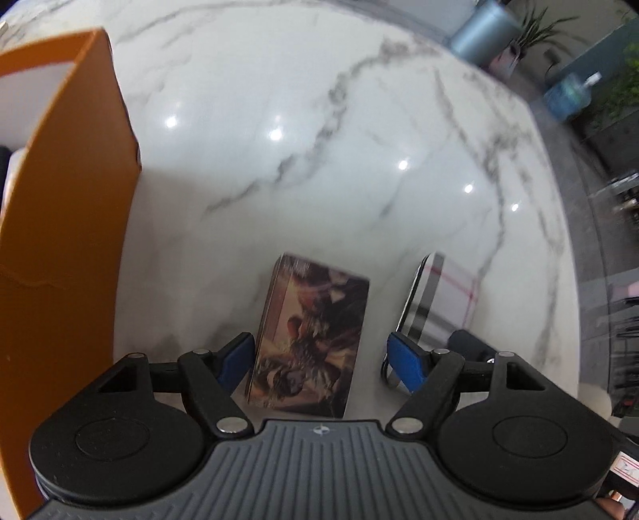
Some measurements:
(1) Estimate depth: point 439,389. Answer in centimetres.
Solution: 7.6 centimetres
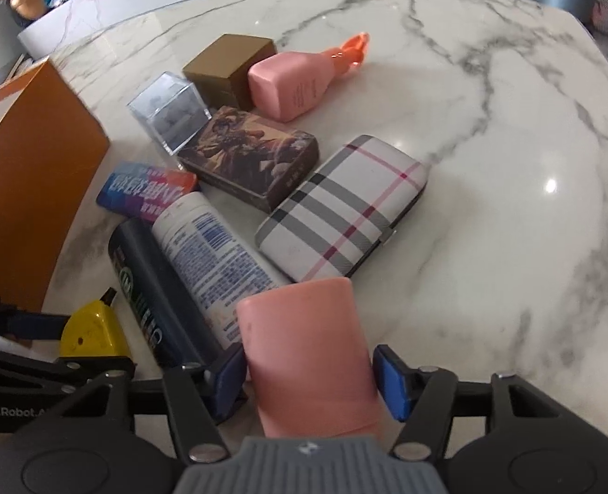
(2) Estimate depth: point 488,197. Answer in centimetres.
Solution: 21.3 centimetres
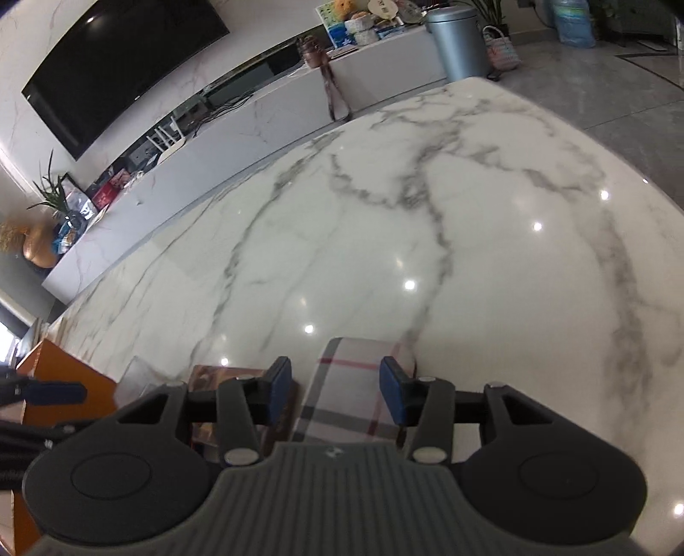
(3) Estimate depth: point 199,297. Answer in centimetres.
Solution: 33.1 centimetres
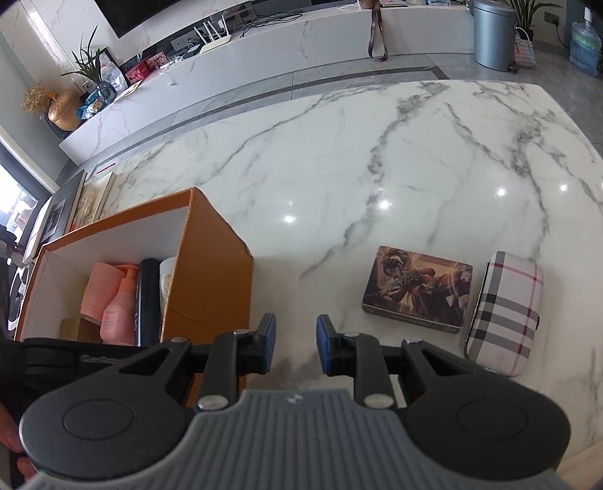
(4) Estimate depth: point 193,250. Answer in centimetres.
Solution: 19.6 centimetres
